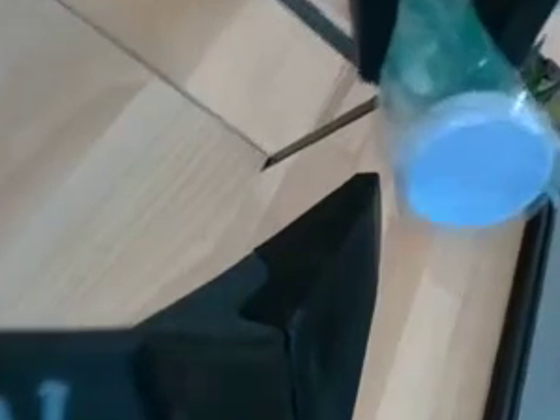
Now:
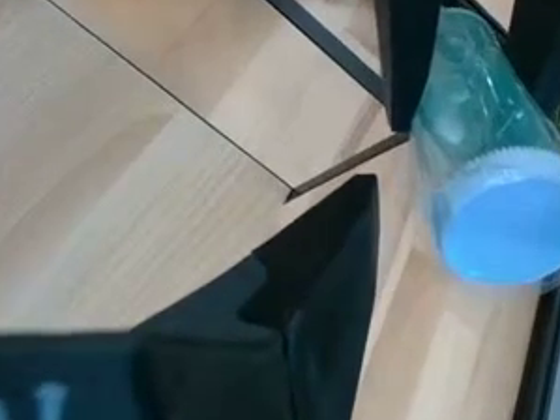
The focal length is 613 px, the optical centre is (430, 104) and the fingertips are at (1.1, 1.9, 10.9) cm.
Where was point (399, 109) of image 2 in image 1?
[367, 59]
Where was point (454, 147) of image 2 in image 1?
[422, 97]
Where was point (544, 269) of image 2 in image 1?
[509, 210]
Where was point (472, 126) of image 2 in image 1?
[439, 76]
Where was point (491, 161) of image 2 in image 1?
[454, 104]
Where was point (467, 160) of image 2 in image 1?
[431, 103]
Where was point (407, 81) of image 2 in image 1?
[374, 31]
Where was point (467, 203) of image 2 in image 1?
[429, 144]
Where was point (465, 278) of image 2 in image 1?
[428, 226]
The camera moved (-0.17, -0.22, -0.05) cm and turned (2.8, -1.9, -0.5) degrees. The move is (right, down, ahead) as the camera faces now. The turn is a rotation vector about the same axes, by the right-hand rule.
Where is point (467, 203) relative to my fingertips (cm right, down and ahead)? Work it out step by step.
Match in image 1: (429, 144)
Lens distortion: too large to triangulate
Estimated depth ~ 10.0 cm
Right of the camera = (x - centre x) * depth / focal length = (467 - 430) * 10.0 / 613 = 0.6 cm
Down from the camera = (y - centre y) * depth / focal length = (203 - 104) * 10.0 / 613 = 1.6 cm
Offset = (right, down, depth) - fingertips = (0.6, 1.6, 10.0) - (1.1, 1.9, 10.9) = (-0.5, -0.3, -0.9) cm
If I closed now, would that point be between the fingertips? yes
